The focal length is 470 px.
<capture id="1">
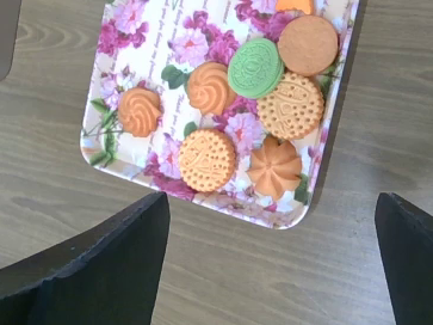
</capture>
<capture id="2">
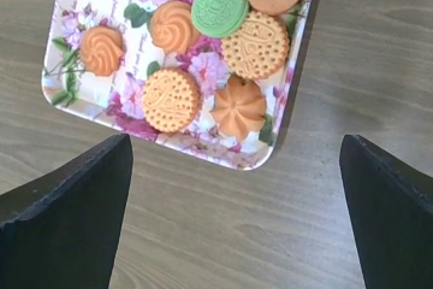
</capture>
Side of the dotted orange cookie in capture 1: right.
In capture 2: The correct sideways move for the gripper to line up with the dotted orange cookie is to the left.
